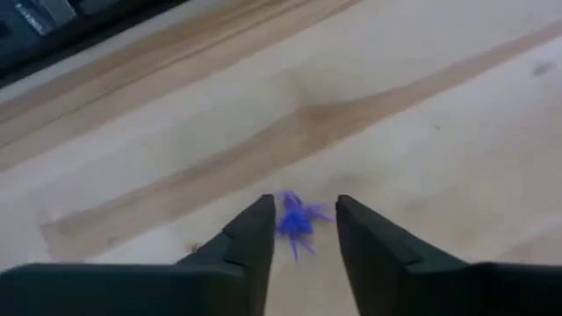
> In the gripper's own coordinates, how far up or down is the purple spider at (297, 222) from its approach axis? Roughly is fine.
down by 2 cm
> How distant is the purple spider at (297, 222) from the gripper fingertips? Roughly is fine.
3 cm
